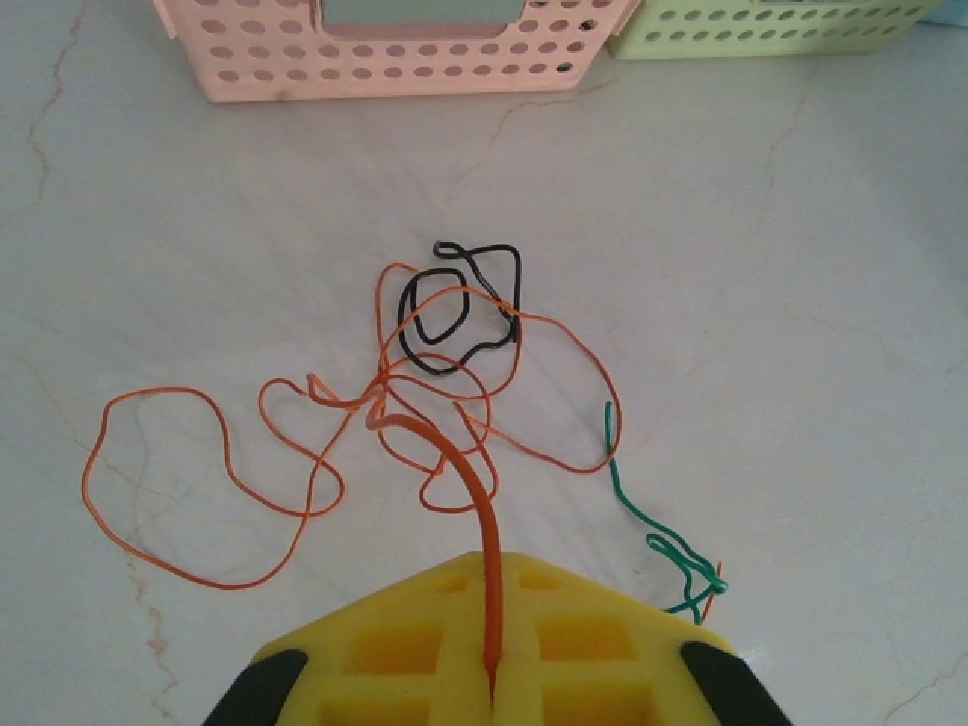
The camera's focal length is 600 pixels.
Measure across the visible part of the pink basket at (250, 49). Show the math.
True span ≈ 18.6 cm
Edge pixels: (186, 51), (596, 51)
Span in the image = 596 - 186 = 410 px
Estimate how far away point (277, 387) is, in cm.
26.1
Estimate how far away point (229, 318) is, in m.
0.264
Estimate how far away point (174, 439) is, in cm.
24.8
